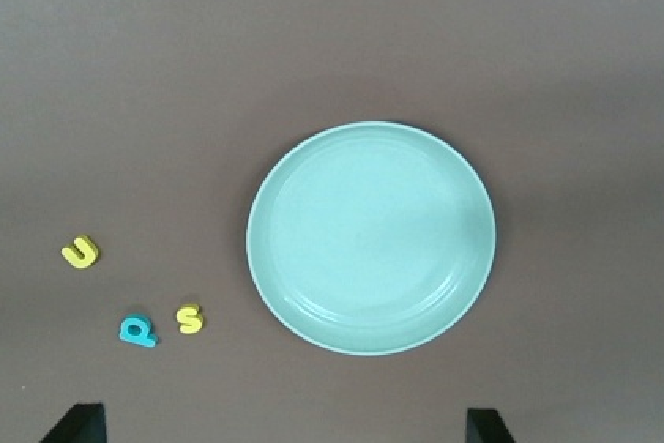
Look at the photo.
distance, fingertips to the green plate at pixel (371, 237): 13.6 inches.
